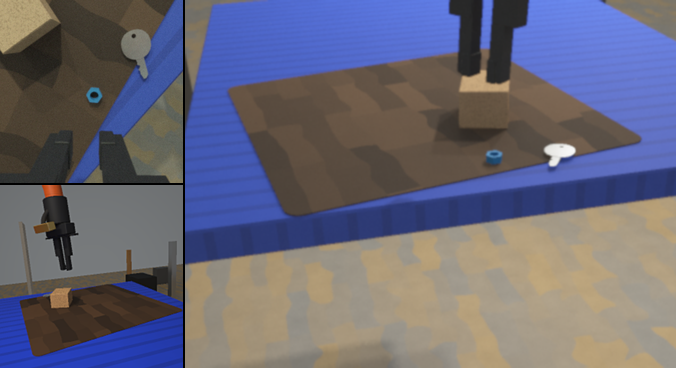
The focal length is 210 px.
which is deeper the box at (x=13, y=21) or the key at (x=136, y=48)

The key is deeper.

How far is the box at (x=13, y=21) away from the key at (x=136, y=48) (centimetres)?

Straight line: 10.4 cm.

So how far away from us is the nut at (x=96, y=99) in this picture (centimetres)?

I'd say 20.0 cm.

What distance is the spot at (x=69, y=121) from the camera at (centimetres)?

About 21.3 cm.

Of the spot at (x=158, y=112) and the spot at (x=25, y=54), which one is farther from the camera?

the spot at (x=158, y=112)

